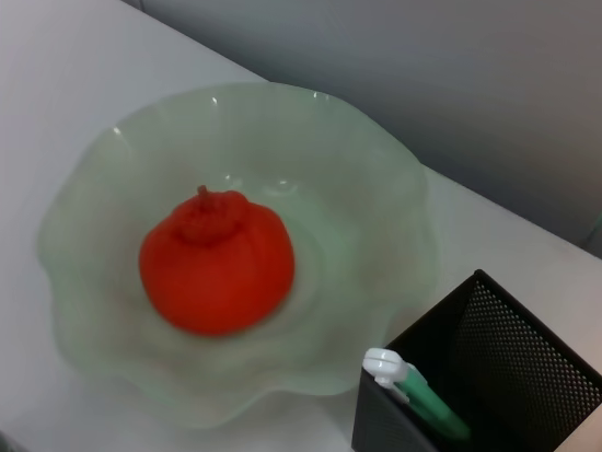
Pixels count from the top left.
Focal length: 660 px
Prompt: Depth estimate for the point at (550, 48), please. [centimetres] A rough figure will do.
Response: 38 cm.

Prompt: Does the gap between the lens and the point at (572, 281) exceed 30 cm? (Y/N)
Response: Y.

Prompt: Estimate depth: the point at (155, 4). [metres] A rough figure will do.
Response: 0.56 m.

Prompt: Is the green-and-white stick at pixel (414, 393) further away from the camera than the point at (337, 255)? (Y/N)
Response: N.

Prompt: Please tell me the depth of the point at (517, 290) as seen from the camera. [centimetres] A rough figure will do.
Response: 40 cm.

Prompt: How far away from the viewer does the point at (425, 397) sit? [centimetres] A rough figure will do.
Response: 27 cm.

